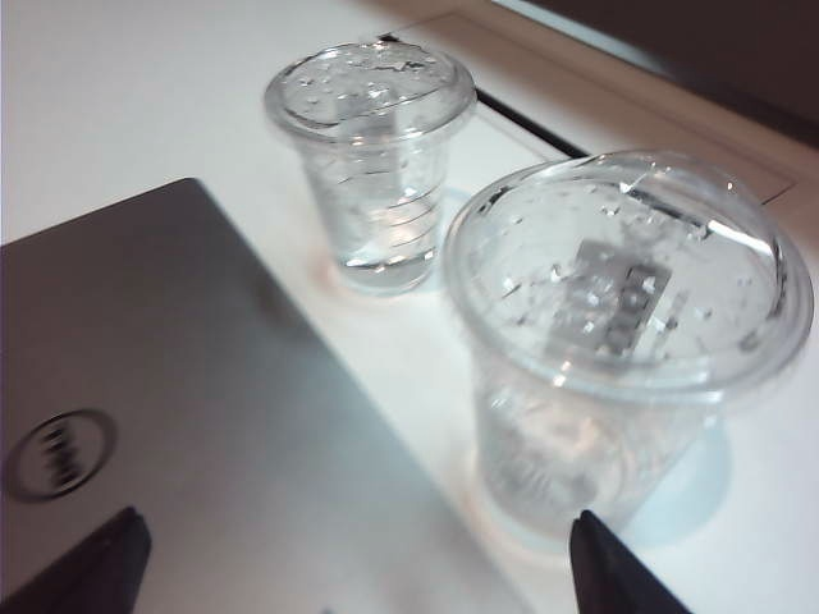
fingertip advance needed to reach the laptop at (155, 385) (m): 0.14
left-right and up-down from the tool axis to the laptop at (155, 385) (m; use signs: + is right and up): -0.11, -0.09
